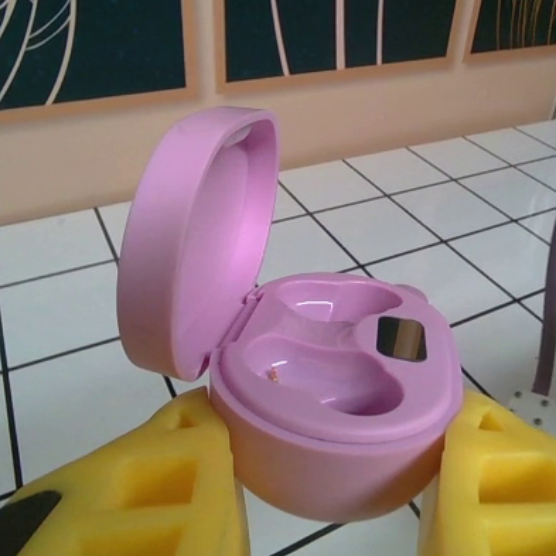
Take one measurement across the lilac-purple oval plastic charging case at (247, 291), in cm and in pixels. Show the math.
Real size: about 5.7 cm
Edges: (146, 172), (418, 492)
Size in pixels = sqrt((418 - 146)^2 + (492 - 172)^2) = 420 px
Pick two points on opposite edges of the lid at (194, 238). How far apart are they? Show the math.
Real size: about 4.0 cm
Edges: (161, 372), (228, 107)
Size in pixels = sqrt((228 - 161)^2 + (372 - 107)^2) = 273 px
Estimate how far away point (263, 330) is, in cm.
9.7
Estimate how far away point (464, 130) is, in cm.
81.9
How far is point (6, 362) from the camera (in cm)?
39.9
